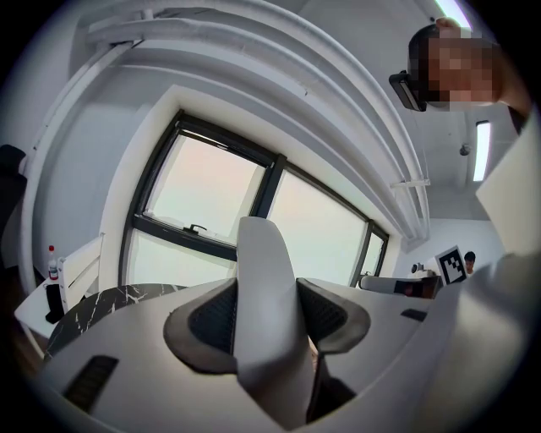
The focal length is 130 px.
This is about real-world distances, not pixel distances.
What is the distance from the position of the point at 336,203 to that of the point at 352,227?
1.549ft

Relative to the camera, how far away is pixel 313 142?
847mm

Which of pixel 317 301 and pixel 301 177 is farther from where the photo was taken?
pixel 301 177

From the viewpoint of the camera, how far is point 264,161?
99.6 centimetres

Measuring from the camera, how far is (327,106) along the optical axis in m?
0.627

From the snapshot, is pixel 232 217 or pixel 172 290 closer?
pixel 172 290

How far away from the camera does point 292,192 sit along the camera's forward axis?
1.193m

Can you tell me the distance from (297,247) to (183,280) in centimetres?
104.2

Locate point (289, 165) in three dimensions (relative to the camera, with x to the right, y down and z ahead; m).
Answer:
(0.189, -0.463, 1.109)

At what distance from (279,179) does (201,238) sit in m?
0.761

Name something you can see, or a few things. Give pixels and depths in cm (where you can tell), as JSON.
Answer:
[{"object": "handset", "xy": [266, 287], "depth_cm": 8.5}, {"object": "window", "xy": [211, 195]}]

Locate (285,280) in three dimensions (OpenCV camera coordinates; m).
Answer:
(0.013, 0.049, 0.091)

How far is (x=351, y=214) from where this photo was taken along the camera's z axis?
1.536 metres

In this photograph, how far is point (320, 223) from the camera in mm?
1327

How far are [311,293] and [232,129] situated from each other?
1132 millimetres

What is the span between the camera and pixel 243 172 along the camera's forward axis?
1.009m

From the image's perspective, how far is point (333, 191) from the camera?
132.9 cm

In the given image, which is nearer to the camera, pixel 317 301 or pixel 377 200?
pixel 317 301
